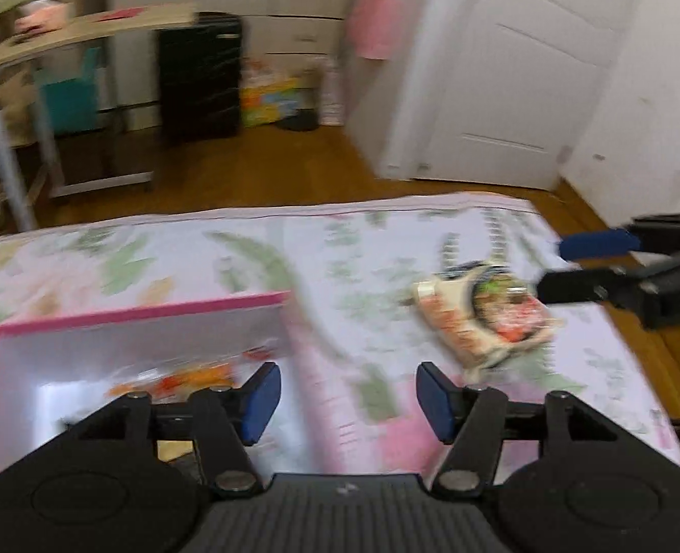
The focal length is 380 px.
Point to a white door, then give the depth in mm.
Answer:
(508, 78), 1243 mm

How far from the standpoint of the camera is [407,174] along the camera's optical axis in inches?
59.20

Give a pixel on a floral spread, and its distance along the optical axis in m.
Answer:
(248, 267), 0.467 m

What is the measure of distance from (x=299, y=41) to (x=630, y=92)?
1.55 m

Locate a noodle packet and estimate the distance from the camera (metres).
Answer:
(487, 316), 0.413 metres

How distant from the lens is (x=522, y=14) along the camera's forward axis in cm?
103.0

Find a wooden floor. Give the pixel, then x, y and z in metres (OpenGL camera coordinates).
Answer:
[258,169], at (-0.315, 0.412, -1.412)

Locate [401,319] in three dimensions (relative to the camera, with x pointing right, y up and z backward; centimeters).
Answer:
(7.2, -5.1, -44.6)

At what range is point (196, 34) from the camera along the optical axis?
3.693 feet

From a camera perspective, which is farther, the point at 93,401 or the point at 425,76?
the point at 425,76

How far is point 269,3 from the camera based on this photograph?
133.1 centimetres

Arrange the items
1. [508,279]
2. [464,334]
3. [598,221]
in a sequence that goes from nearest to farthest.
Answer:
[464,334], [508,279], [598,221]

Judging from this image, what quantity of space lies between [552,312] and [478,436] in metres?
0.50

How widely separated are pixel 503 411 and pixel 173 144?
65.28 inches

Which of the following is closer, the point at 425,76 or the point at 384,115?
the point at 425,76

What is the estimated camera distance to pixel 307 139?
163.6 centimetres

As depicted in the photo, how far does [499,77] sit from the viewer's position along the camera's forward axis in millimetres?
1236

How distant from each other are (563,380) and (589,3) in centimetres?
155.0

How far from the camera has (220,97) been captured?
138.9 cm

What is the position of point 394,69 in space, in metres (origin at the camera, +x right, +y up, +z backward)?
(0.198, 0.759, -1.246)

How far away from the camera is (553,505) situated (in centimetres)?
4.6

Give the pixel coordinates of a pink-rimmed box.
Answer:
[135,317]
